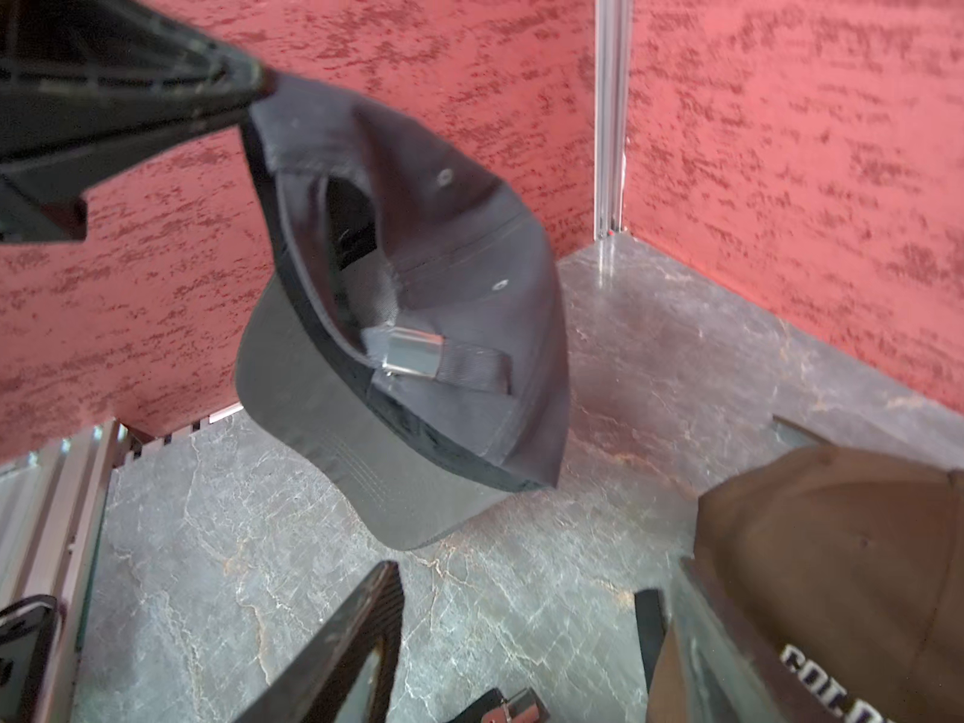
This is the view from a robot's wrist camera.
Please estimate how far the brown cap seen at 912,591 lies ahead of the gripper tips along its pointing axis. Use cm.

Something like 5.9 cm.

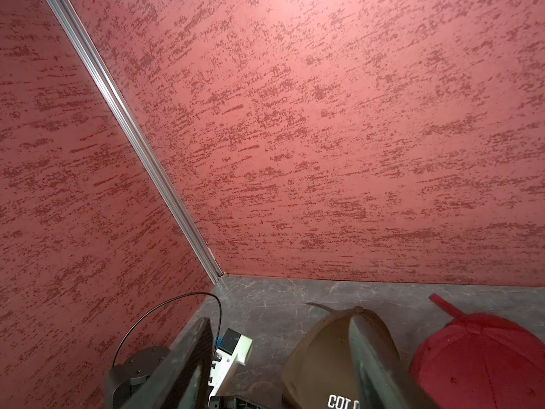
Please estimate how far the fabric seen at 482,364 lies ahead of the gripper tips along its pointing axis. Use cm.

Something like 10.3 cm.

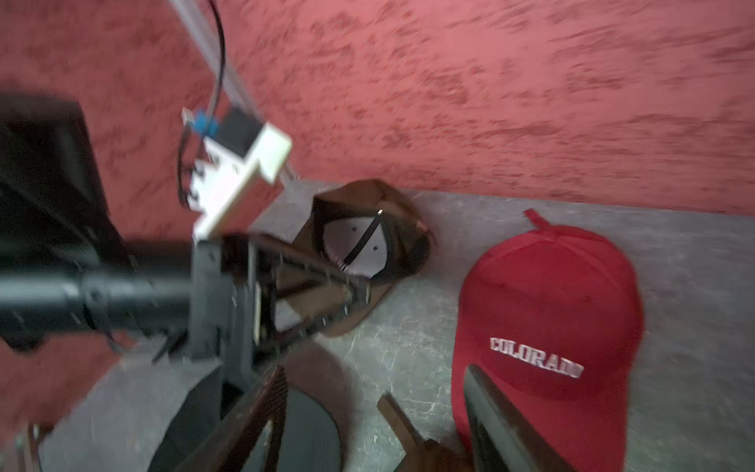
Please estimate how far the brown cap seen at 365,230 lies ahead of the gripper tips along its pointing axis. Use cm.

Something like 40.9 cm.

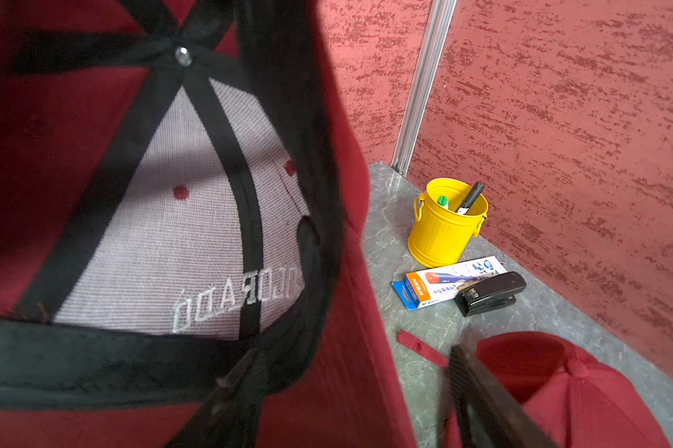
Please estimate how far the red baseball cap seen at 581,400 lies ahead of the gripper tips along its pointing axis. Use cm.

Something like 6.5 cm.

